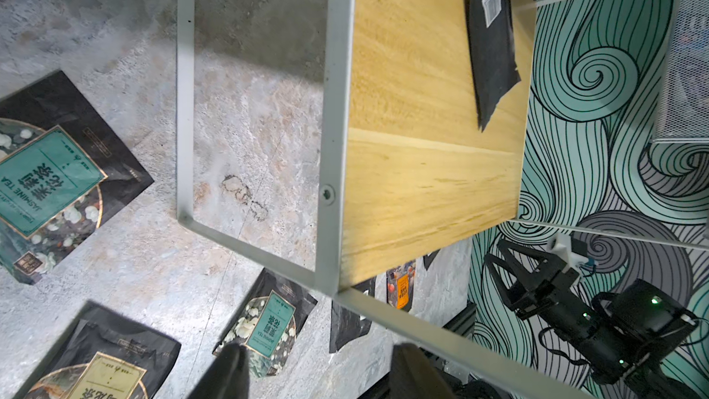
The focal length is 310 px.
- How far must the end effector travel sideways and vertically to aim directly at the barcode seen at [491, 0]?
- 4.2 inches right, 3.8 inches up
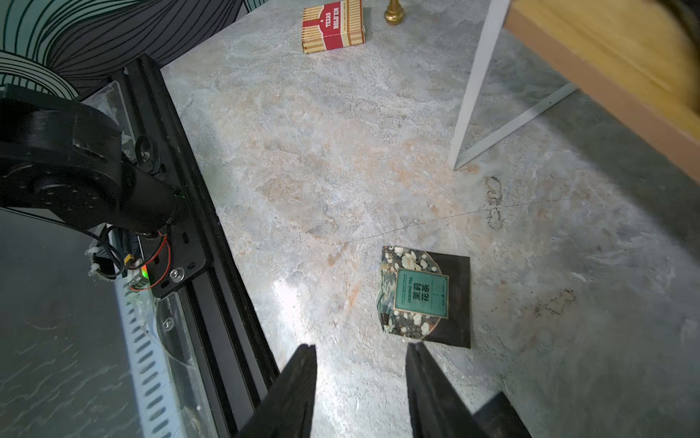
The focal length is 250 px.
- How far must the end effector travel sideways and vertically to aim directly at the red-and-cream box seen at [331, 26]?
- 1.5 inches left, 6.1 inches up
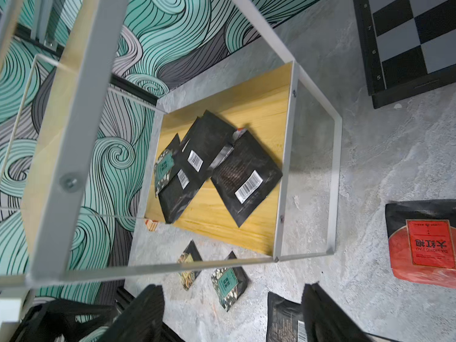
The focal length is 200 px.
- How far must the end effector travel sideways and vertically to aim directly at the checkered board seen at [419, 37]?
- 9.1 inches right, 4.8 inches up
